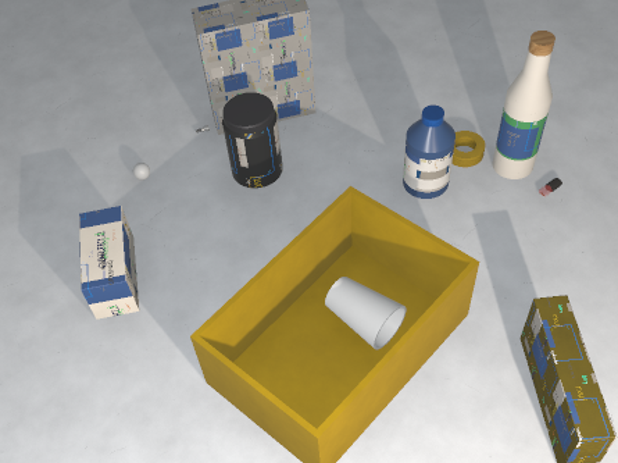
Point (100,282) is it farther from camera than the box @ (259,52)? No
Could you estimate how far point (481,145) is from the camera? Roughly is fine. Approx. 1202 millimetres
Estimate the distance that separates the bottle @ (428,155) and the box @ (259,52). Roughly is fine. Approx. 301 millimetres
